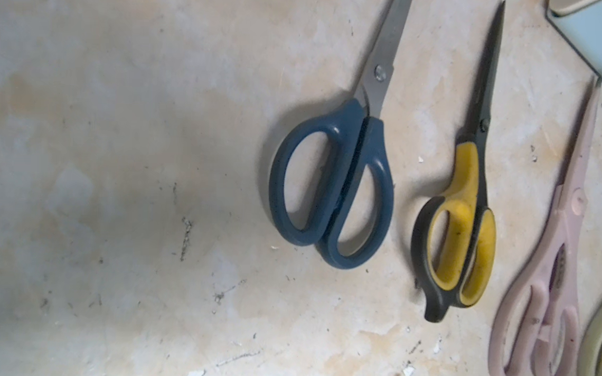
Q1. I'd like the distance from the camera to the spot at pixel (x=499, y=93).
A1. Roughly 9.4 in

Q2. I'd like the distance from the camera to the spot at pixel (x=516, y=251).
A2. Roughly 9.5 in

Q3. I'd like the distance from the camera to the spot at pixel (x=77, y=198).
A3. Roughly 4.7 in

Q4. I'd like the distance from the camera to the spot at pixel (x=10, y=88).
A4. Roughly 4.4 in

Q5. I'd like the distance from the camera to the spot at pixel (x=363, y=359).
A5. Roughly 7.0 in

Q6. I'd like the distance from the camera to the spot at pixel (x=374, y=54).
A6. Roughly 7.3 in

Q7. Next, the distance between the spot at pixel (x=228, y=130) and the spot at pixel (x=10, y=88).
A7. Roughly 3.0 in

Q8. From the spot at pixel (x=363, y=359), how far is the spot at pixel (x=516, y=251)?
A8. Roughly 5.1 in

